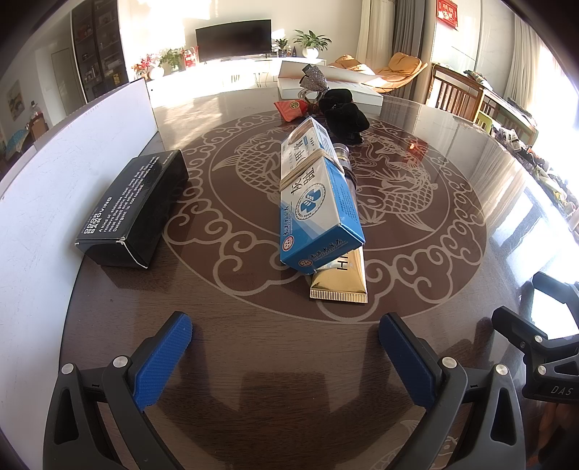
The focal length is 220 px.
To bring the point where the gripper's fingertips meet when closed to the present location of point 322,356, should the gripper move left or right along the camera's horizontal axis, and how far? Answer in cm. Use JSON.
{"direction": "right", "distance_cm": 2.0}

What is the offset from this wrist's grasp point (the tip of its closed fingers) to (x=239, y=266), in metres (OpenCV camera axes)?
(-0.027, -0.025, 0.005)

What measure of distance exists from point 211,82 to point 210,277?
2.73 m

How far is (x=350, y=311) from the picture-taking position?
0.12m

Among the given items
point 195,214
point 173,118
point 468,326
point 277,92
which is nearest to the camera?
point 468,326

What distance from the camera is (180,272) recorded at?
0.13m

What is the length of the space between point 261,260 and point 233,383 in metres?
0.07

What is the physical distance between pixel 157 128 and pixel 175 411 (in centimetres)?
38.1

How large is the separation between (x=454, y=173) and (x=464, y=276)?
173 mm

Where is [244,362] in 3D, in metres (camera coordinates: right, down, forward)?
(-0.020, 0.057, 0.102)

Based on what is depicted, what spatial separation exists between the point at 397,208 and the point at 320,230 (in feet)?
0.34

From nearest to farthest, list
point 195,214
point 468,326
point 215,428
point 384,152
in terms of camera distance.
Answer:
point 215,428
point 468,326
point 195,214
point 384,152

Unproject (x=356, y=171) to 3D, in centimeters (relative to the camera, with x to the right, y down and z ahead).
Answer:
(7.0, -7.6, 19.7)

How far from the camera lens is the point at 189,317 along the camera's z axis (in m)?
0.11

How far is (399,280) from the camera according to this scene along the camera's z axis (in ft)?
0.42

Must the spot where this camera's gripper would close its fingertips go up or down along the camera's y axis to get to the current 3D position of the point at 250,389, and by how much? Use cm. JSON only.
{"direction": "down", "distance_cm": 3.4}

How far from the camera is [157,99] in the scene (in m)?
1.90

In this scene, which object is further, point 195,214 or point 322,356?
point 195,214

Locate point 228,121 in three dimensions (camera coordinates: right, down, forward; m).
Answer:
(-0.081, -0.190, 0.279)

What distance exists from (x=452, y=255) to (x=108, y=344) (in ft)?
0.84

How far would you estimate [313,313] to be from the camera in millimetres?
118

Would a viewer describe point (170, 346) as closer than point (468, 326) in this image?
Yes

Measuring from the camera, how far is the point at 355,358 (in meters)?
0.10

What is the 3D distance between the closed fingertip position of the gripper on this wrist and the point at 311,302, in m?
0.02

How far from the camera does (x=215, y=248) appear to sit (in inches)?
5.67

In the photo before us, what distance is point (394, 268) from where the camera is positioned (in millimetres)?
134

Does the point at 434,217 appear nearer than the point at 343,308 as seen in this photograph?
No
